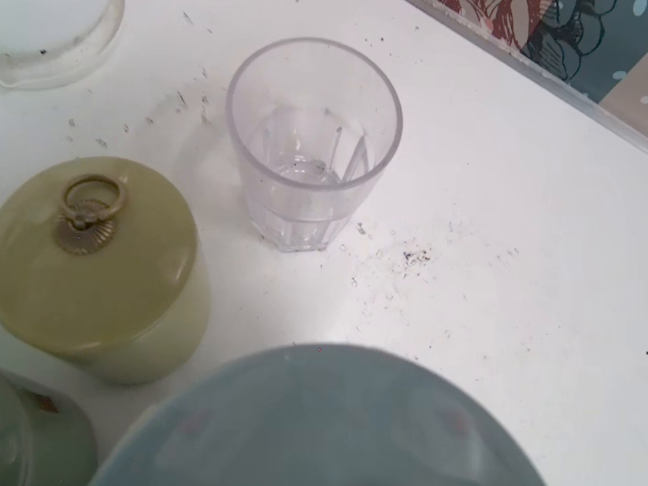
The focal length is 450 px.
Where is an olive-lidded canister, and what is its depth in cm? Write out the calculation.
Position in the image: (93, 274)
Opposite edges: (61, 357), (148, 167)
Size in pixels = sqrt((148 - 61)^2 + (357 - 167)^2) = 209 px
True size: about 7.6 cm
Distance = focal length * true size / size in pixels = 450 * 7.6 / 209 = 16.4 cm
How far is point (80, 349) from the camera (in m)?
0.161
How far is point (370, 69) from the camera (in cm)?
22.5
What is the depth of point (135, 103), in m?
0.307
